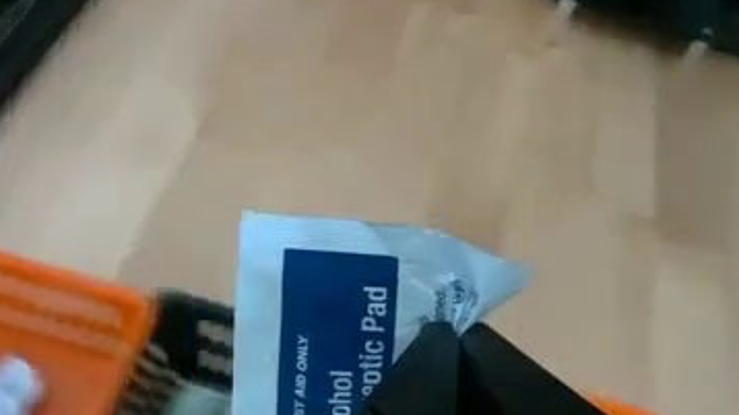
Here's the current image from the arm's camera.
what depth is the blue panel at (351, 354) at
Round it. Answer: That's 5 in.
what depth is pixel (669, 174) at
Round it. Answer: That's 17 in.
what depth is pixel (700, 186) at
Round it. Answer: That's 17 in.
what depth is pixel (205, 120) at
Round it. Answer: That's 15 in.
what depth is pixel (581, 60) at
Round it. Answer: That's 19 in.
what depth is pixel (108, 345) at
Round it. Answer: That's 12 in.
